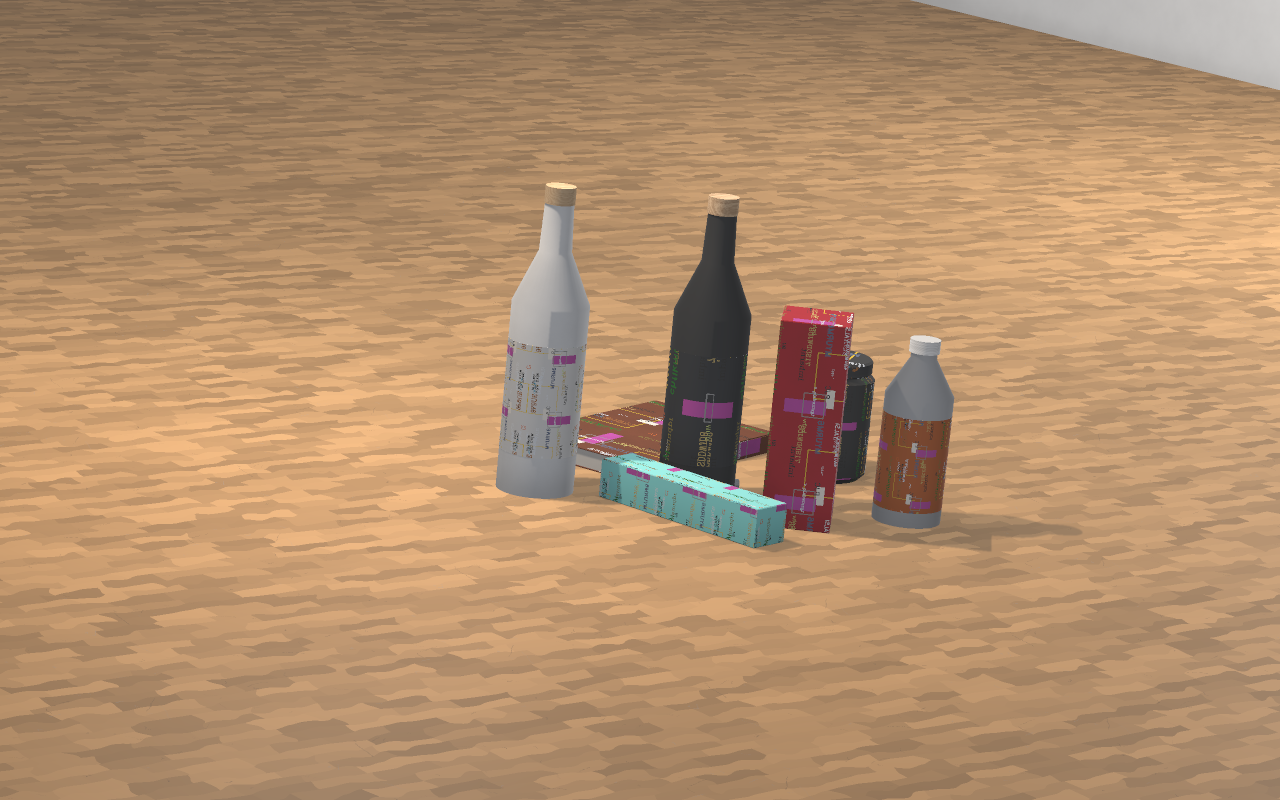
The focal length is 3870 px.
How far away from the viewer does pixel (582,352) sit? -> 3.73 m.
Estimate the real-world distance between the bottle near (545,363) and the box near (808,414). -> 0.26 m.
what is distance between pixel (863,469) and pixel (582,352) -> 0.36 m.
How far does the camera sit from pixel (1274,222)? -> 5.56 m.
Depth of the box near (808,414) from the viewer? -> 3.69 m.
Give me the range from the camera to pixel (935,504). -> 3.76 m.
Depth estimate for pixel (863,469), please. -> 3.91 m.
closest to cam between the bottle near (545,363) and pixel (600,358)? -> The bottle near (545,363).
